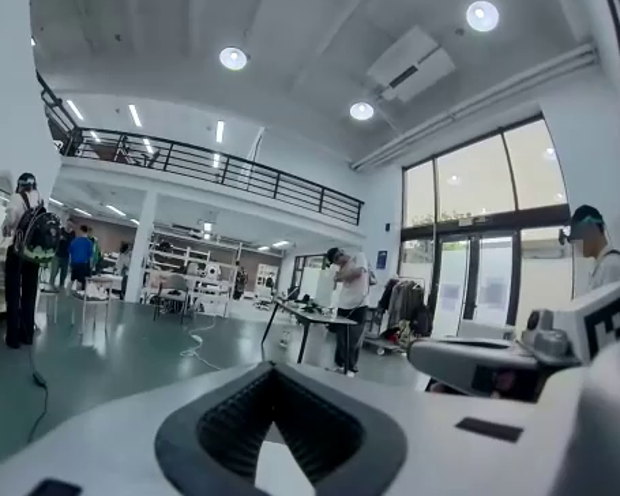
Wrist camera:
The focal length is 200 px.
[request] Point (363, 222) — depth? I need it in meters. Roughly is fine. Leave out the unit.
[reply] 5.8
[request] camera to point (236, 147) distance pls
I need it in meters. Roughly is fine. Leave out the unit.
[reply] 6.6
[request] From the camera, how far is point (371, 123)? I need it in meters. Roughly is fine. Leave out the unit.
[reply] 5.5
[request] please estimate depth for point (341, 364)
I need it in meters. Roughly is fine. Leave out the unit.
[reply] 2.5
